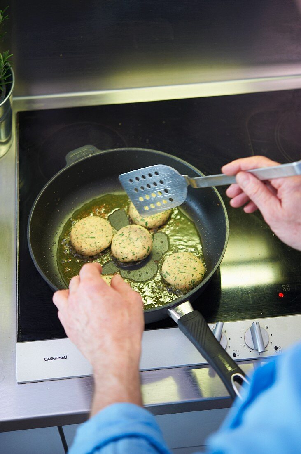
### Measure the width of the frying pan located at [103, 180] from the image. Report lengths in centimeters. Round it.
~29 cm

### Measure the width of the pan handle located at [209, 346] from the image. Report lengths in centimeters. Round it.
~3 cm

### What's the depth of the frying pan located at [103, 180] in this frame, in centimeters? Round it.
~104 cm

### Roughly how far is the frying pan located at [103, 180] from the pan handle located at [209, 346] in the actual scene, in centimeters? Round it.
~38 cm

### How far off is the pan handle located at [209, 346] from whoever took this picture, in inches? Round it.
~31 in

